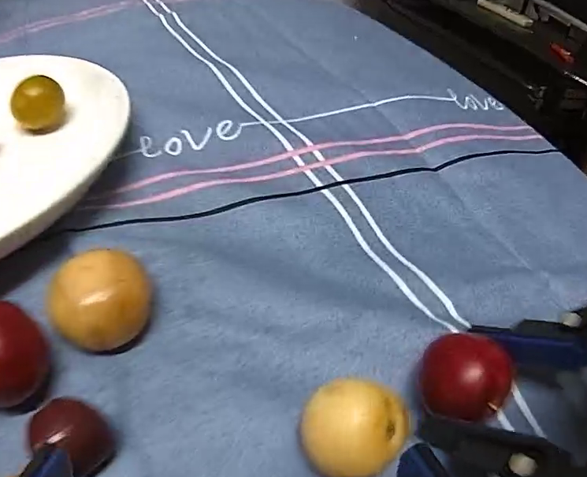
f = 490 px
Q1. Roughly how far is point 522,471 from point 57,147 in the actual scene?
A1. Approximately 0.297 m

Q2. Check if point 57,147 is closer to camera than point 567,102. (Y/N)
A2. Y

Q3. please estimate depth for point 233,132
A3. Approximately 0.309 m

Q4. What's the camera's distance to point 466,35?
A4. Approximately 1.021 m

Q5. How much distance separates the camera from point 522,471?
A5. Approximately 0.129 m

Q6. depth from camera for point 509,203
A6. Approximately 0.294 m

